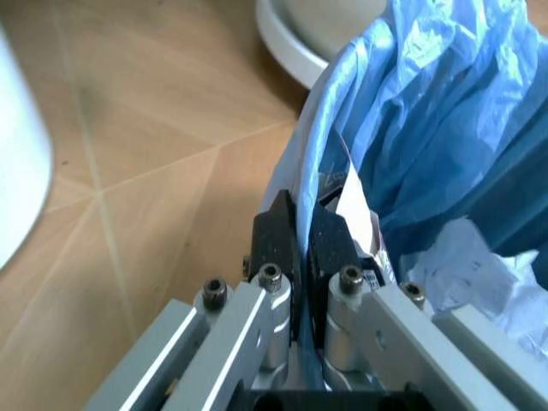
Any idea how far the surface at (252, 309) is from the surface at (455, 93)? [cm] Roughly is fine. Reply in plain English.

~17 centimeters

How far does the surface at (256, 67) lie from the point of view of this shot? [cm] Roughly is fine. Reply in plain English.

Approximately 61 centimeters.

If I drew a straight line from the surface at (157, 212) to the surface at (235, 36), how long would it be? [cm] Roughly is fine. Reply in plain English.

38 centimeters or so.

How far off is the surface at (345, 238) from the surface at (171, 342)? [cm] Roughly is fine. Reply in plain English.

About 7 centimeters apart.

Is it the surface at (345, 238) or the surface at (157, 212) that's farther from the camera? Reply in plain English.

The surface at (157, 212), I'd say.

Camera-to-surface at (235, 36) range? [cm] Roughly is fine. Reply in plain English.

64 centimeters from the camera.

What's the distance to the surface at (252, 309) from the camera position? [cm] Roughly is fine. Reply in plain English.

Somewhere near 8 centimeters.

